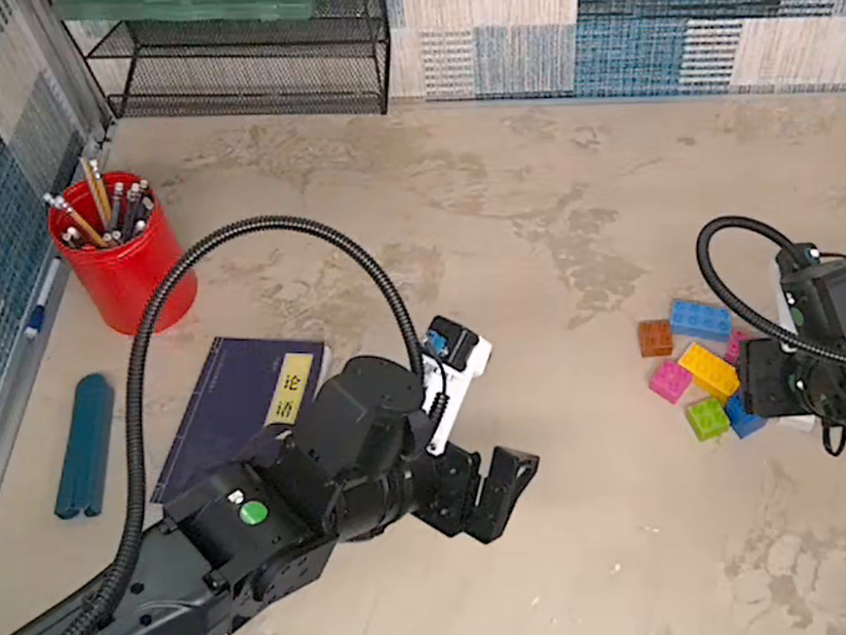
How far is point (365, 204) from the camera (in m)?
1.141
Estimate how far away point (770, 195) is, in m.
1.143
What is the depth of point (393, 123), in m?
1.220
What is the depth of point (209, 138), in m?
1.208
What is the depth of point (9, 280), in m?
1.075
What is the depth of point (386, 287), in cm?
66.2
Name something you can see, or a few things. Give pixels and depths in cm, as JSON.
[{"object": "black wire shelf rack", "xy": [297, 16], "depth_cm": 96.2}]
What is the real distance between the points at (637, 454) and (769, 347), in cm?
19.7
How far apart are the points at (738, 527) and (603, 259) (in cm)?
32.5
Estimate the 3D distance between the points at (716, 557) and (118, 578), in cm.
55.4
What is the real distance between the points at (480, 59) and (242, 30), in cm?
30.0
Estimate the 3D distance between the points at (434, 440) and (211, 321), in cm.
44.6
